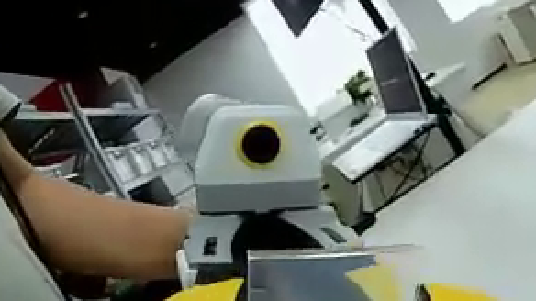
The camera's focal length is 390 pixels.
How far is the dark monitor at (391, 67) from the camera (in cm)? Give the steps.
True size ≈ 22.3 cm
Opposite edges: (382, 36), (406, 112)
Size in the image = √((406 - 382)² + (112 - 36)²) = 80 px
Distance from the camera = focal length · true size / size in the image = 390 · 22.3 / 80 = 108.7 cm
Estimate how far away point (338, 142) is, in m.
2.670
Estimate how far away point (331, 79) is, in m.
4.532
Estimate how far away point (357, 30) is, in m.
4.238
